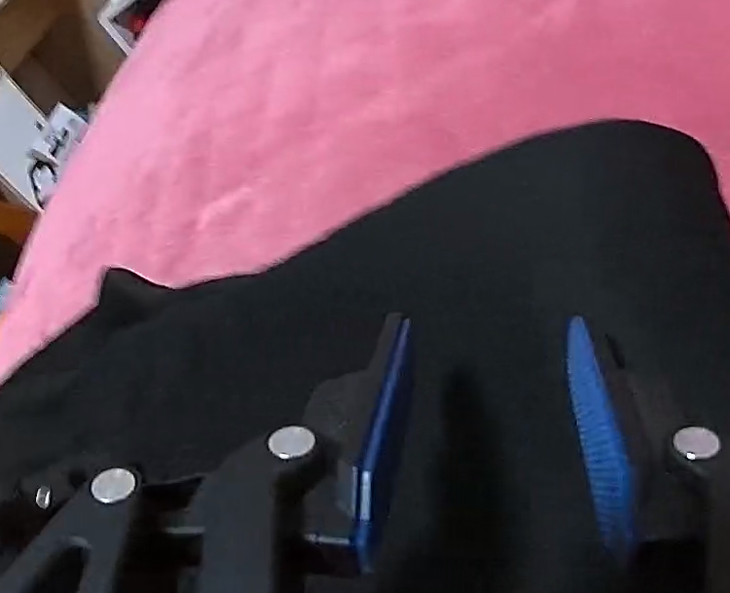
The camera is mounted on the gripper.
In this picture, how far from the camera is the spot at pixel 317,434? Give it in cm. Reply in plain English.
9.0 cm or so.
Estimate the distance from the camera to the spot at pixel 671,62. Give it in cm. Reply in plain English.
It's 22.0 cm away.
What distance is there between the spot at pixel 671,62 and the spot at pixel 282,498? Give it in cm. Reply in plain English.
I get 23.8 cm.
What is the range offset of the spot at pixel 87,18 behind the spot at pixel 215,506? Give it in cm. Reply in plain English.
Around 179.1 cm, I think.
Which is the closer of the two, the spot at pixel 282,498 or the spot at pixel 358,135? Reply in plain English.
the spot at pixel 282,498
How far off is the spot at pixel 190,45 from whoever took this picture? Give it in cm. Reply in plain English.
Approximately 62.4 cm.
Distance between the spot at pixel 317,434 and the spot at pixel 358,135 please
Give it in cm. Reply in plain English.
It comes to 25.2 cm.
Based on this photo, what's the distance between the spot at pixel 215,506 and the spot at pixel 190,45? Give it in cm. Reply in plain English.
Just about 65.3 cm.
